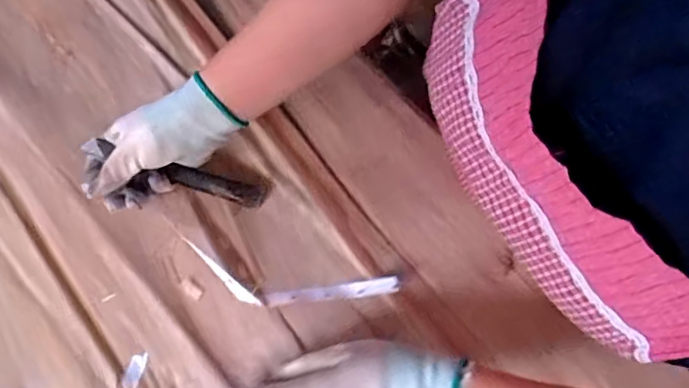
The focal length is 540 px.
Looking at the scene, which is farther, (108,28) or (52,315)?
(108,28)

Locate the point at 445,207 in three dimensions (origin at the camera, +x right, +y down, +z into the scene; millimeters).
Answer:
(109, 15, 583)

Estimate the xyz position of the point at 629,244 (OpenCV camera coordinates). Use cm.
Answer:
(13.7, 2.4, 25.7)

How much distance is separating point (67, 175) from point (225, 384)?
0.254 metres

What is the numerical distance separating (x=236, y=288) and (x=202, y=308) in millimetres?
35

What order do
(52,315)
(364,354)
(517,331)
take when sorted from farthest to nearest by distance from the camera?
(517,331)
(52,315)
(364,354)

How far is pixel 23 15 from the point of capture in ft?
1.917

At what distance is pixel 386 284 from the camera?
50.1 centimetres

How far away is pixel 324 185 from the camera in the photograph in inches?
21.93

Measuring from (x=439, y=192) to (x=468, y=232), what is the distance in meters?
0.053

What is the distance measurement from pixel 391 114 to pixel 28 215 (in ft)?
1.238

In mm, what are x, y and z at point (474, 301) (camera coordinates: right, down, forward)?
(132, 108, 543)

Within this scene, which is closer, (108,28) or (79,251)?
(79,251)

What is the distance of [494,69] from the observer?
0.981 ft

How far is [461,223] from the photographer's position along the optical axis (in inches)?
22.80

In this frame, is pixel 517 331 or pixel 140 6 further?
pixel 140 6

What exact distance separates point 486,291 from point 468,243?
53 mm

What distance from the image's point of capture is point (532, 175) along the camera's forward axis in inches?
11.31

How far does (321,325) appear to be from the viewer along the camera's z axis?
0.490m

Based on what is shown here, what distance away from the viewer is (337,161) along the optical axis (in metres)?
0.572

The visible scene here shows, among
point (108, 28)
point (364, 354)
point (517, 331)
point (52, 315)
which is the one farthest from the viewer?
point (108, 28)

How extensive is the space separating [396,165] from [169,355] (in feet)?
0.970

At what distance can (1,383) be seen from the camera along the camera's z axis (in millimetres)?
450
